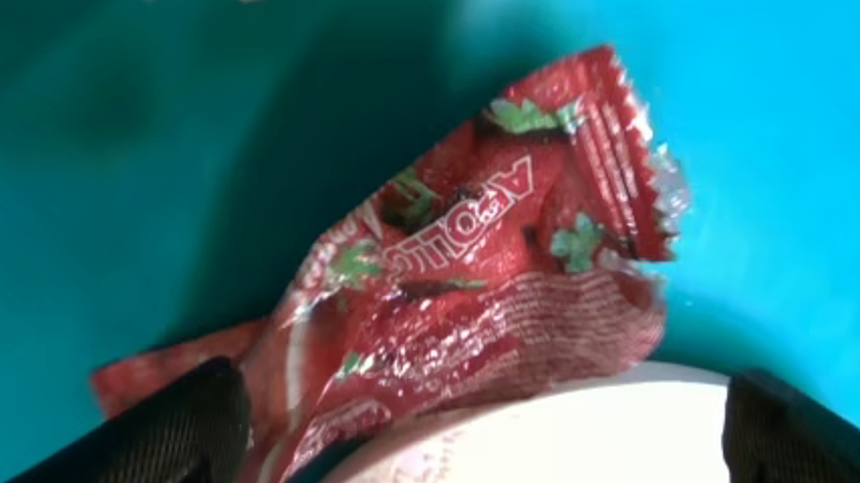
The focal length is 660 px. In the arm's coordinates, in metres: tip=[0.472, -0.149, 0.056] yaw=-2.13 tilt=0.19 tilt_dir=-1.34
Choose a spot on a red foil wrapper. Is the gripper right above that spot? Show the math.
Red foil wrapper: at (472, 298)
Spot straight below the gripper: (468, 312)
Offset right in the image ≈ 0.001 m
Offset up in the image ≈ 0.003 m
Image right, in the arm's axes = (cos(yaw), sin(yaw)) = (cos(-2.13), sin(-2.13)) = (-0.531, -0.848)
Image up, in the arm's axes = (-sin(yaw), cos(yaw)) = (0.848, -0.531)
Move = offset right × image right + offset up × image up = 0.001 × (-0.531, -0.848) + 0.003 × (0.848, -0.531) = (0.002, -0.002) m
Goal = tip + move = (0.472, -0.149) + (0.002, -0.002) = (0.474, -0.151) m
Distance to move = √(0.002² + (-0.002)²) = 0.003 m
Lined up (within 0.02 m)? 0.003 < 0.02, so yes
